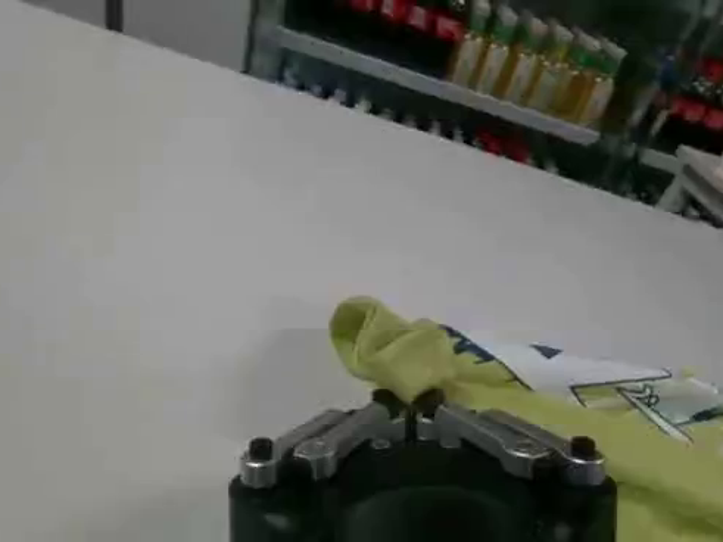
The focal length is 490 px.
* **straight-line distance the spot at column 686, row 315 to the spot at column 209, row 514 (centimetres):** 39.6
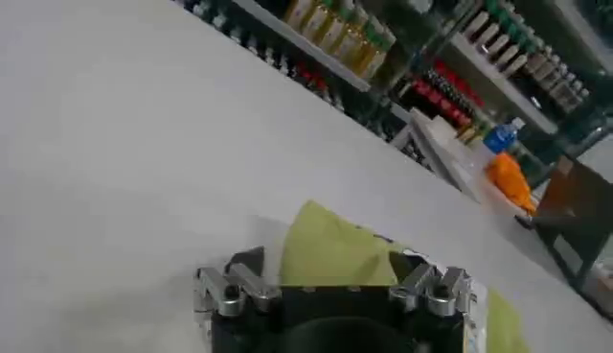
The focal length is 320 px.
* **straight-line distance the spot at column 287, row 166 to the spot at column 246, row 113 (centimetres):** 7.7
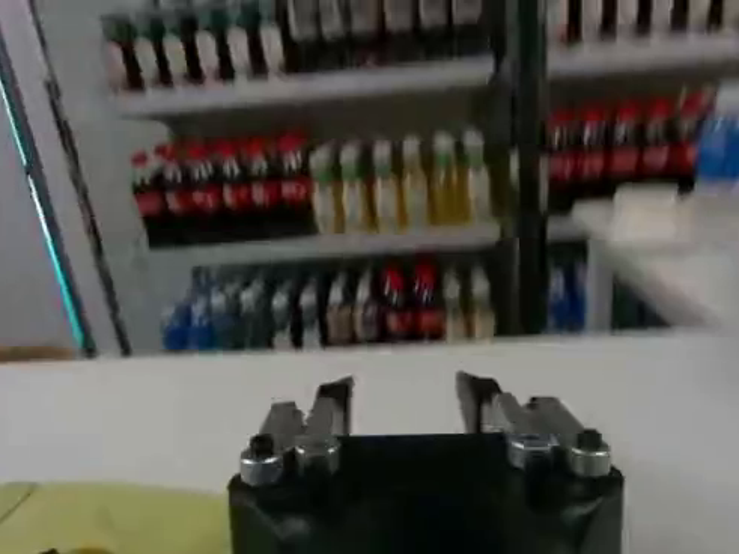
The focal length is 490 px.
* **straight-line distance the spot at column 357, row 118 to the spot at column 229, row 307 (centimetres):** 52.8
